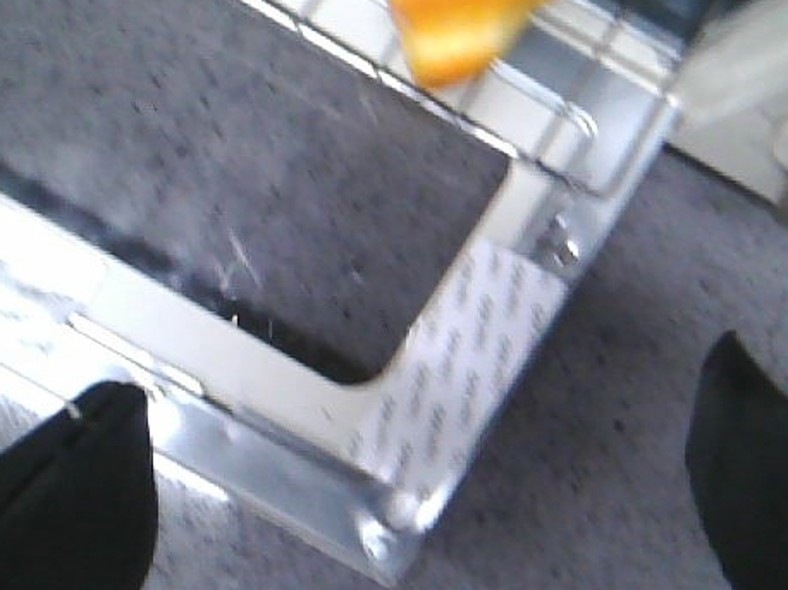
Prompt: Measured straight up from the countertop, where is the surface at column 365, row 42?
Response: about 0.035 m

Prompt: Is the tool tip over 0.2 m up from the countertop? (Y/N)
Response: N

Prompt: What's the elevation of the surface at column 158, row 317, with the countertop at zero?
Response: about 0.034 m

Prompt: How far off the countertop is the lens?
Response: about 0.275 m

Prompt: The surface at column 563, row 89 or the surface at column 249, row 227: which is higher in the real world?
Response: the surface at column 563, row 89

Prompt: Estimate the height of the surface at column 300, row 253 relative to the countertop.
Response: about 0.000 m

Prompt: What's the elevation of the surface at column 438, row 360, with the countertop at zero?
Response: about 0.037 m

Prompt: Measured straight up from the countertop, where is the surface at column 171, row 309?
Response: about 0.034 m

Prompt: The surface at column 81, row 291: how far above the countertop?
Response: about 0.035 m

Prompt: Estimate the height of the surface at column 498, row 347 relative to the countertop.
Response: about 0.040 m

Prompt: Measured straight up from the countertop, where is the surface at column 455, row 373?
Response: about 0.039 m

